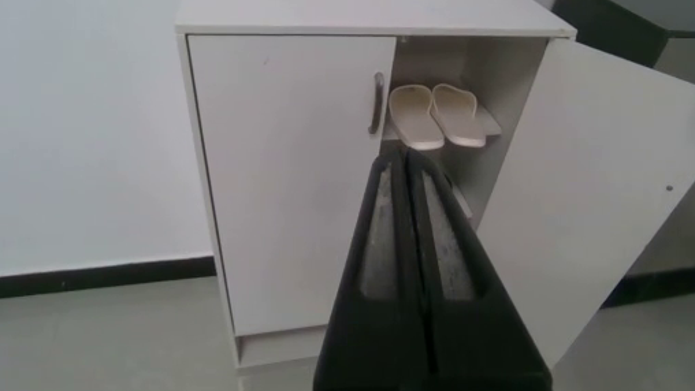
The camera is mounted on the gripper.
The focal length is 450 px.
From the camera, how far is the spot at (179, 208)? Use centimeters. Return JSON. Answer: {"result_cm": 105.7}
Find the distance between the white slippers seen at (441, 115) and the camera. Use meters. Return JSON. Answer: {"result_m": 0.789}
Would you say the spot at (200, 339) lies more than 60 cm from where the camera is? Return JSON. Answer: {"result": true}
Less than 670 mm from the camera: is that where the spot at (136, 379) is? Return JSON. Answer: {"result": false}
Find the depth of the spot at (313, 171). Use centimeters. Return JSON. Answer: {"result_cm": 67.3}
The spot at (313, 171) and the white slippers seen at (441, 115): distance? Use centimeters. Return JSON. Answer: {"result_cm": 26.9}
